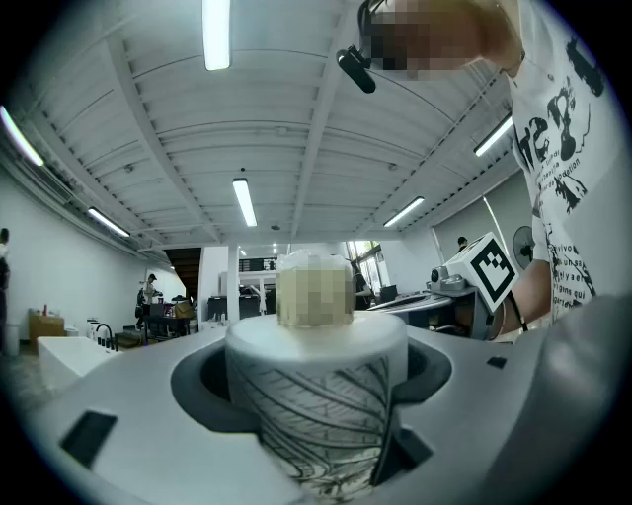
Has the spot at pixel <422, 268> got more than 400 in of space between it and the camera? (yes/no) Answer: no
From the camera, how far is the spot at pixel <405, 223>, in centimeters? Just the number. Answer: 476.2
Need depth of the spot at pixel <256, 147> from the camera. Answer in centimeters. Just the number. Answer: 168.7
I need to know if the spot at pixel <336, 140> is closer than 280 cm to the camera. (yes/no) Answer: yes
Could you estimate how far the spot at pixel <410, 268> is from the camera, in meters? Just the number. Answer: 5.068
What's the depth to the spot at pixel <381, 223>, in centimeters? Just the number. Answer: 433.9
